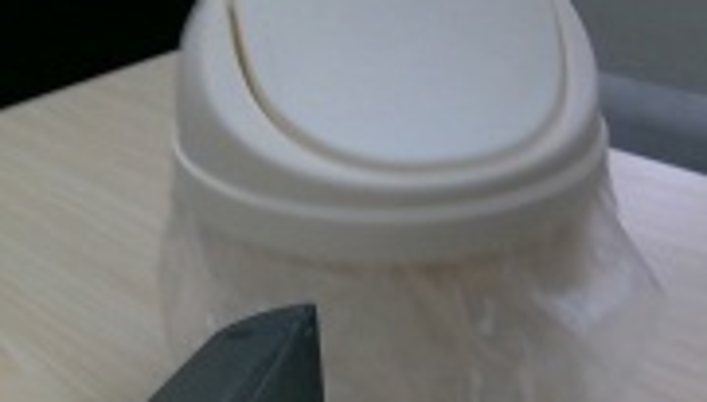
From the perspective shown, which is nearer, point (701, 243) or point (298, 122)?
point (298, 122)

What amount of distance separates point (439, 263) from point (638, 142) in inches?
63.88

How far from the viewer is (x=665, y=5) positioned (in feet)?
5.218

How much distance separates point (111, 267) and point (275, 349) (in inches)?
16.14

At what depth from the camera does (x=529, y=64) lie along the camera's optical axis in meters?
0.245

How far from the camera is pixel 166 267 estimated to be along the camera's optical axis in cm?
28.2

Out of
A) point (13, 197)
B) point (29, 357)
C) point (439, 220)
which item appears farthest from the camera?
point (13, 197)

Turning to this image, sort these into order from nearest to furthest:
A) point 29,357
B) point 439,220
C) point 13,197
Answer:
point 439,220, point 29,357, point 13,197

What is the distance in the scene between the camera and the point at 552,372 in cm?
24.8

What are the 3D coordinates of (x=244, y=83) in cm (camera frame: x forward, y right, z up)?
(23.9, -2.7, 3.0)

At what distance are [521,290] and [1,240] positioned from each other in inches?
14.56

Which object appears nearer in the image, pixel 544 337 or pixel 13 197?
pixel 544 337

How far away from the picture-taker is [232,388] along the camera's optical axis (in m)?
0.081

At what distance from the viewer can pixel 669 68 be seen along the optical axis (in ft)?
5.364

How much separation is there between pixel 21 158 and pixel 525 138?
1.508ft

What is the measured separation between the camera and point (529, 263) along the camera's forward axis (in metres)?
0.235

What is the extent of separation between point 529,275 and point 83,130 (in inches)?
18.54

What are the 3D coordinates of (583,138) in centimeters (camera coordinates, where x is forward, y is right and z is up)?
(24.3, 6.7, 1.9)

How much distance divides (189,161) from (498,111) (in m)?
0.088

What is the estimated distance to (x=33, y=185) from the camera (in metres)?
0.574

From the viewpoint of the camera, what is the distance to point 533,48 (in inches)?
9.75

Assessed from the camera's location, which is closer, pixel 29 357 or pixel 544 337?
pixel 544 337

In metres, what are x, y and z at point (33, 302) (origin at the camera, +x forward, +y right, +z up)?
(0.461, -0.155, -0.052)
